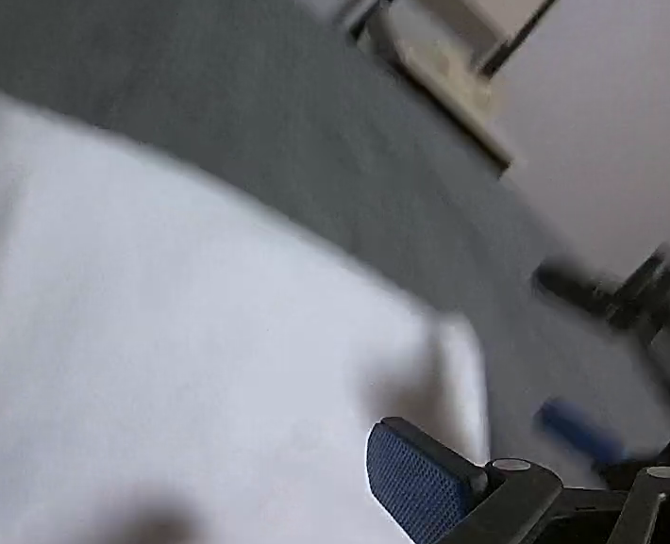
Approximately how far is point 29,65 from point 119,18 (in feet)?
0.376

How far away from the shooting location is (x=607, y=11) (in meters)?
1.889

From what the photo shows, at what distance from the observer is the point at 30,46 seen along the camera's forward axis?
0.307 meters

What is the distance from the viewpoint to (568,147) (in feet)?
7.024

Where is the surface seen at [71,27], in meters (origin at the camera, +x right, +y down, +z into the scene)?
(-0.136, -0.132, 0.348)

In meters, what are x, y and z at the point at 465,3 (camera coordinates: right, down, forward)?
(0.377, -0.705, 1.807)

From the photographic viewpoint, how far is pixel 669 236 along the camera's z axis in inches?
93.31

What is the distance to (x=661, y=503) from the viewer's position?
9.8cm

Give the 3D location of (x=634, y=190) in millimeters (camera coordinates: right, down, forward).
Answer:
(1024, -261, 2253)

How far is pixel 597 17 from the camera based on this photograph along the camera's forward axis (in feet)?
6.220

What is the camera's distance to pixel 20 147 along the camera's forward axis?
231mm

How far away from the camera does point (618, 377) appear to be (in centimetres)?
67.8

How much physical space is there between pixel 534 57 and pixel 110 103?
6.092 feet

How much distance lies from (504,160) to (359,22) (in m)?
0.534

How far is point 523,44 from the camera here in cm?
192.6
